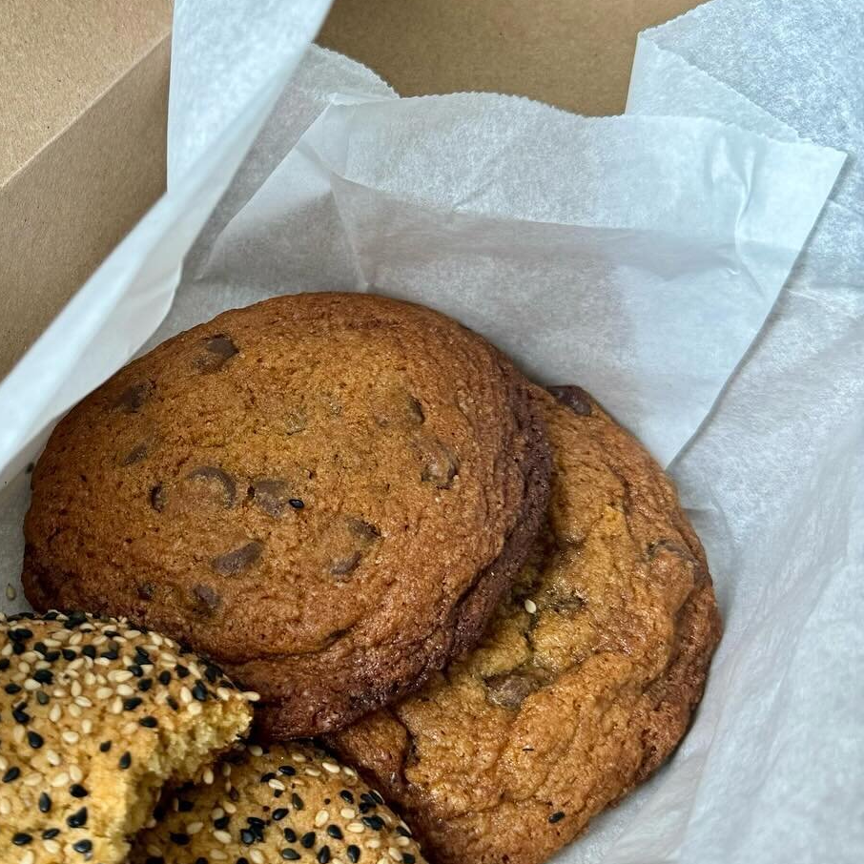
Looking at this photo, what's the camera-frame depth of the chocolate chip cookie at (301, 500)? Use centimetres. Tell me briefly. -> Roughly 33.9 centimetres.
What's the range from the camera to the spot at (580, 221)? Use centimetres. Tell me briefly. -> 36.3 centimetres or so.
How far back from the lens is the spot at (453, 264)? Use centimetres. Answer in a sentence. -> It's 37.8 centimetres away.
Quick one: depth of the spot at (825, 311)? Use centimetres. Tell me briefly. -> Depth: 36.0 centimetres.
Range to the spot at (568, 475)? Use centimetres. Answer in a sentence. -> I'd estimate 36.2 centimetres.
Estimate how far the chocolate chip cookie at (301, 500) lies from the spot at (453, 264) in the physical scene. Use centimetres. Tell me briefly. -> Approximately 6.4 centimetres.
